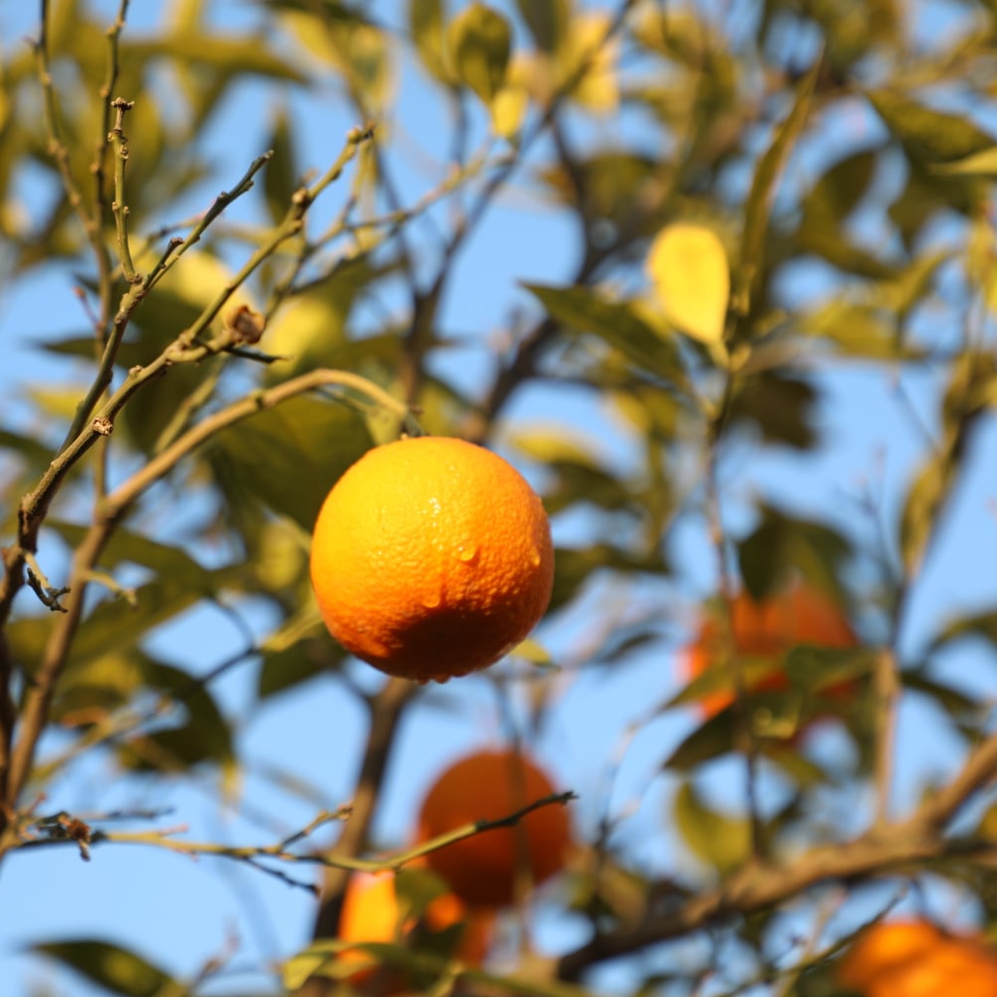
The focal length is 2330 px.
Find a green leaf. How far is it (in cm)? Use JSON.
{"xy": [764, 193], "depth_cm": 80.6}
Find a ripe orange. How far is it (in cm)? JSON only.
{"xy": [432, 559], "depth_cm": 68.0}
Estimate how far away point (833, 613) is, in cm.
119.3
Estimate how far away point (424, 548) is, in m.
0.678
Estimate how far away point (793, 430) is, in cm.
122.7
